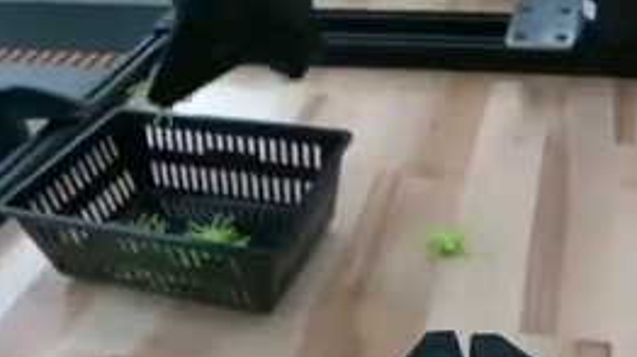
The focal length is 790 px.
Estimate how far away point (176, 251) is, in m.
0.38
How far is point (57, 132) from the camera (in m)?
0.53
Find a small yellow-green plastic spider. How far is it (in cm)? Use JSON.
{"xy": [448, 239], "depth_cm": 43.2}
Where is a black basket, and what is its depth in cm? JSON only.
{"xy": [108, 231], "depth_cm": 37.9}
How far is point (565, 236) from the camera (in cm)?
42.9
